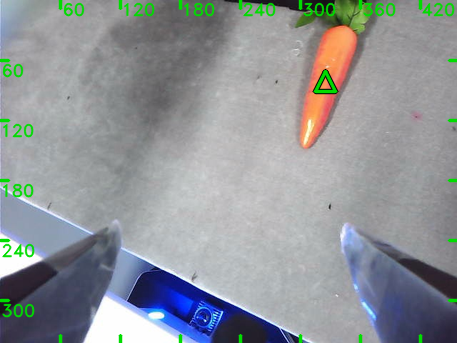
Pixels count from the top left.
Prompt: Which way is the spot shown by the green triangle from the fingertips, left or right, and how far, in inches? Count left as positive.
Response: -3.9

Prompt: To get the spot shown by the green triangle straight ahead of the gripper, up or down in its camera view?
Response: up

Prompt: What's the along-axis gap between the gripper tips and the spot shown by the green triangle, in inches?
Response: 9.5

